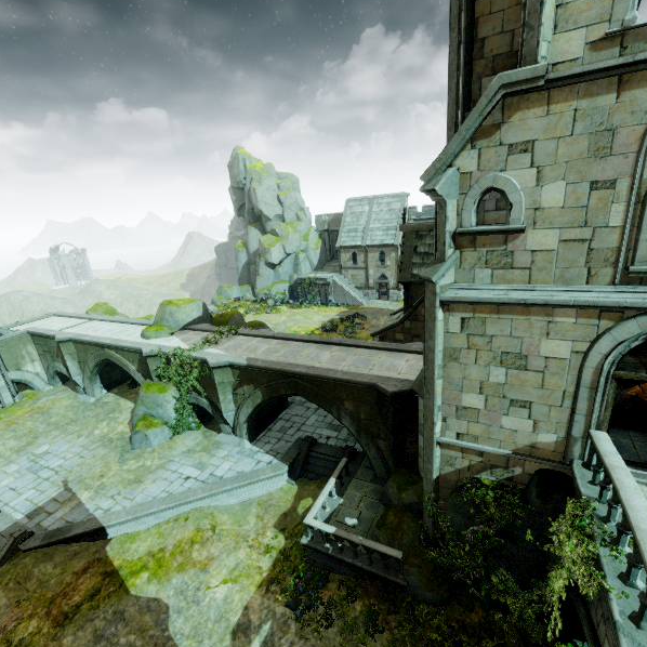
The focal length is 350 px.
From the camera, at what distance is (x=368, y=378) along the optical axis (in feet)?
46.6

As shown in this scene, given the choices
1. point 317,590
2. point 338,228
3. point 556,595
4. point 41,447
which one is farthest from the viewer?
point 338,228

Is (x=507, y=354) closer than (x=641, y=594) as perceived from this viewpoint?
No

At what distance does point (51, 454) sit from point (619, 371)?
26.0 meters

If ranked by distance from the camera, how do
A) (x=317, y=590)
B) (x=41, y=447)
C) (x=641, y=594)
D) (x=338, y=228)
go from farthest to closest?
(x=338, y=228), (x=41, y=447), (x=317, y=590), (x=641, y=594)

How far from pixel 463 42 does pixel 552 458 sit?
1132 cm

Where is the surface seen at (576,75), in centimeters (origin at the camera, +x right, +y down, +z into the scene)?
(490, -480, 677)

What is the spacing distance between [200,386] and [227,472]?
196 inches

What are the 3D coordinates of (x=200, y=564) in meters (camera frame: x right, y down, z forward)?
(-4.92, 9.66, 13.71)

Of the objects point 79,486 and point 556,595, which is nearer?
point 556,595

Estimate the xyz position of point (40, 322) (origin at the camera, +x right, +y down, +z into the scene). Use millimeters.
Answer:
(-23818, -20, 29394)

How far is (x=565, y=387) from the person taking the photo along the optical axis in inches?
337

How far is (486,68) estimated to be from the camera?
9.35 metres

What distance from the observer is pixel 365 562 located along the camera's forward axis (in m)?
11.9

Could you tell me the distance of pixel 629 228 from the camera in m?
7.23

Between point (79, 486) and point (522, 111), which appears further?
point (79, 486)

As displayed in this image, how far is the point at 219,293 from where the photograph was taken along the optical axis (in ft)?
166

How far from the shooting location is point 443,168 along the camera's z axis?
323 inches

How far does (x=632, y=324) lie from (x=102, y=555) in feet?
64.6

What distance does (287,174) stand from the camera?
173ft

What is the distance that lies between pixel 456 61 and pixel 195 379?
700 inches

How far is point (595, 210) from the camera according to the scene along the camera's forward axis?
7368mm

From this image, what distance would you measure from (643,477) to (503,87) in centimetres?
969
